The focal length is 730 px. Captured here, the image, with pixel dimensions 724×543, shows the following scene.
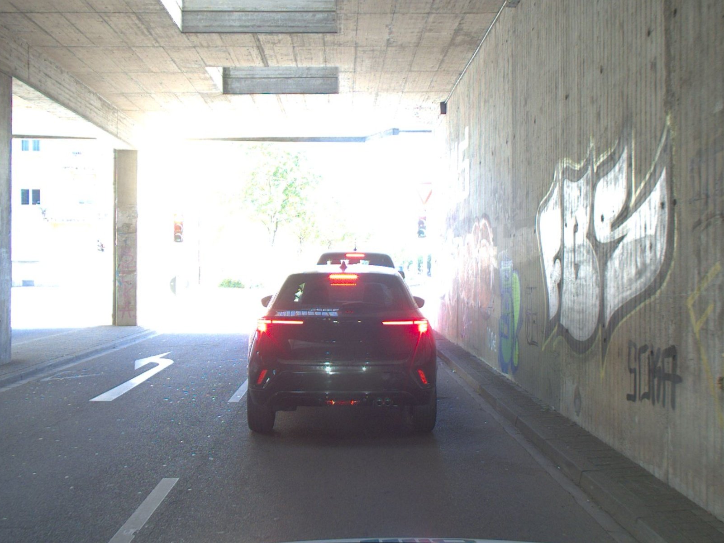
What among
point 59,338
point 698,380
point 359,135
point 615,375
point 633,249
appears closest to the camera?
point 698,380

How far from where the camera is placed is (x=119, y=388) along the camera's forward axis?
9282 millimetres

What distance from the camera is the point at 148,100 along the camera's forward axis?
1507 cm

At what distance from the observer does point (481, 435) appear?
6.83 meters

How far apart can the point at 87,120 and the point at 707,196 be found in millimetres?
12280

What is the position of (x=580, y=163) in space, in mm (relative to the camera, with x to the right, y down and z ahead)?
(2078, -975, 6884)

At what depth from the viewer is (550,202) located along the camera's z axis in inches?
309

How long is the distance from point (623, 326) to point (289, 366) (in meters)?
2.81

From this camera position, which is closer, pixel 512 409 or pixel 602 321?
pixel 602 321

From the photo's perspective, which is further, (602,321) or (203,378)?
(203,378)

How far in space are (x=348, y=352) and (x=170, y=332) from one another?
11.9m

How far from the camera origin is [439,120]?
1646cm

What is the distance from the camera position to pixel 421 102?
1568 centimetres

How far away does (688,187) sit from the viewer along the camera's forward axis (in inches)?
186

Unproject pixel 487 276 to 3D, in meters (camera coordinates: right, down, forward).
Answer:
(1.96, 0.07, 11.36)

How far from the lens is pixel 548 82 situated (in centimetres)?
792

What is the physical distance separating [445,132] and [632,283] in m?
10.9

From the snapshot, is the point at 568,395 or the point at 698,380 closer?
the point at 698,380

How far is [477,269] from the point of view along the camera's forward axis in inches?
481

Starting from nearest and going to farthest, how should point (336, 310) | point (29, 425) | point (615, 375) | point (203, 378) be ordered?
1. point (615, 375)
2. point (336, 310)
3. point (29, 425)
4. point (203, 378)

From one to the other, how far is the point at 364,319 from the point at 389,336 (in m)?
0.27

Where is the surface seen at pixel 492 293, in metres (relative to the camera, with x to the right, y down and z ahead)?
(1.98, 0.33, 11.05)

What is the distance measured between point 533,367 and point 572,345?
1421 millimetres
